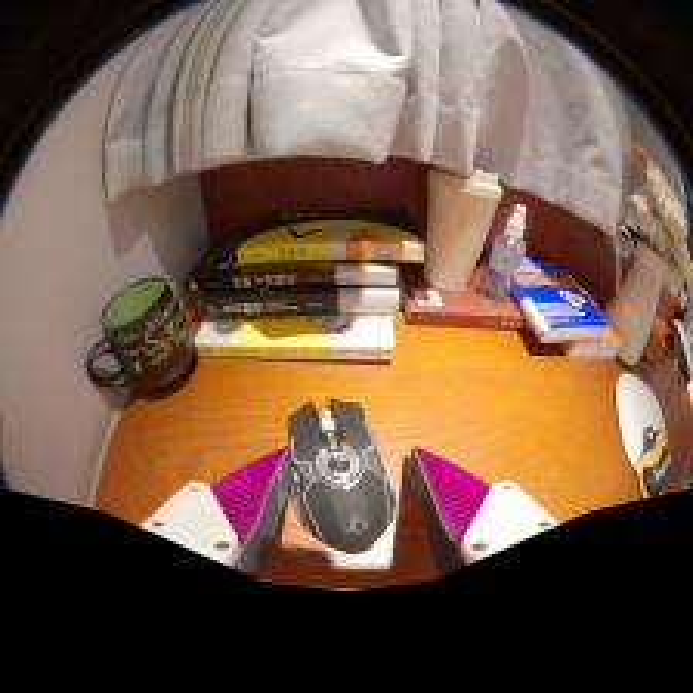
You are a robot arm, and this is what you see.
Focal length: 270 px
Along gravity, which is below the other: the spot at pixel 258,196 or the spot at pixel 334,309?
The spot at pixel 334,309
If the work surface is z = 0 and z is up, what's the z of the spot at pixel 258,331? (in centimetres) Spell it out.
Two centimetres
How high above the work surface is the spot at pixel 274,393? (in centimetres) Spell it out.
Zero centimetres
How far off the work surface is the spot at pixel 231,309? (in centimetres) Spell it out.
Four centimetres
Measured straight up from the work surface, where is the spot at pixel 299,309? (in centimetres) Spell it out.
Four centimetres
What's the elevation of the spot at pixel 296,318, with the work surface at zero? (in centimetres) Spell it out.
Three centimetres
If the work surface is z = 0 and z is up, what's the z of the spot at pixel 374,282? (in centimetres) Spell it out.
Six centimetres
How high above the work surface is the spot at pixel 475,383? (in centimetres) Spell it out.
Zero centimetres
